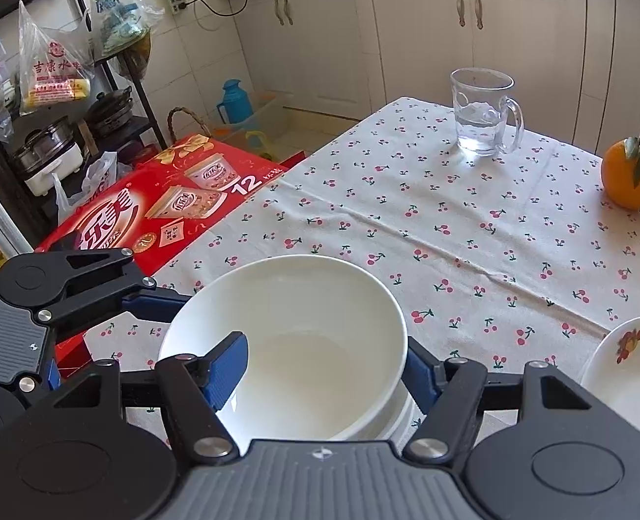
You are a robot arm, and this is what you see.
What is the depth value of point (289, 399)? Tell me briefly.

The z-distance from the camera to point (289, 399) is 166 mm.

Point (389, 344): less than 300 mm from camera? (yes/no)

Yes

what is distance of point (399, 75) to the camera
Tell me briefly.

The range from the camera to point (399, 75) is 1230 mm.

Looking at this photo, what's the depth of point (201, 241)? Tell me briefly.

By my estimate, point (201, 241) is 399 mm from the camera.

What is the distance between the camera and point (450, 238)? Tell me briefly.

Point (450, 238) appears at a camera distance of 335 mm.

